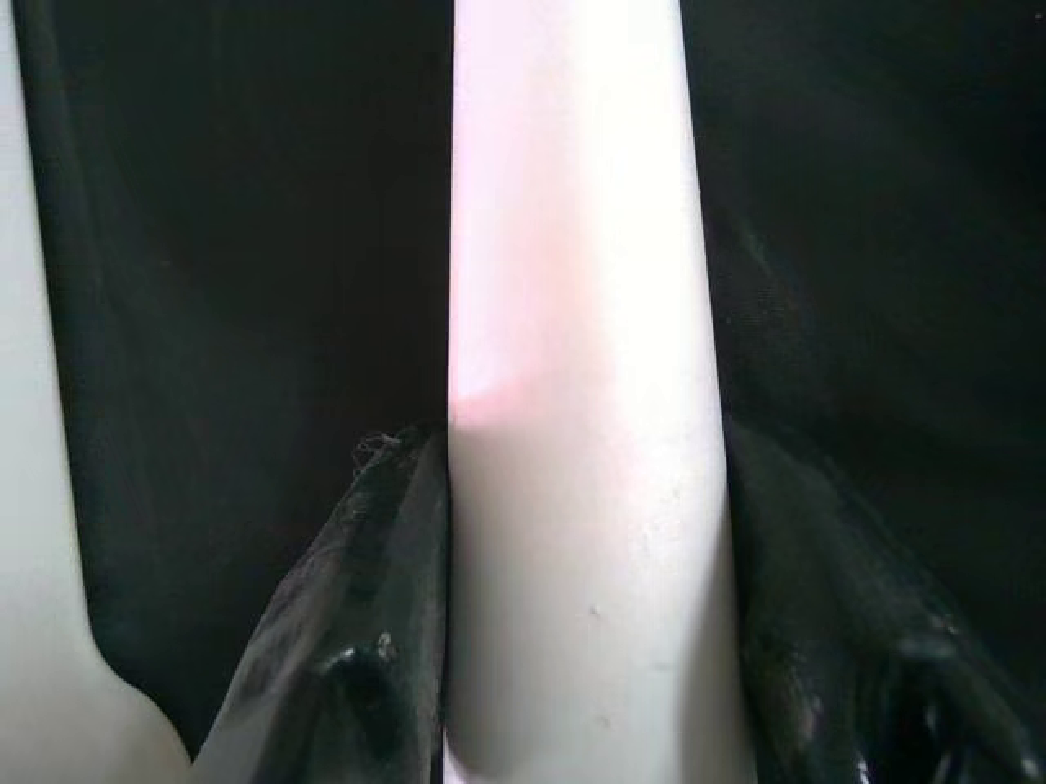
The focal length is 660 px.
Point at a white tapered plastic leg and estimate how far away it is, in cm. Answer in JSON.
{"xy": [594, 657], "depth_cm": 7.1}
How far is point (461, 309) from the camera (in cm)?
8.7
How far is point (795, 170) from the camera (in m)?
0.105
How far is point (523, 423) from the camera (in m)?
0.077
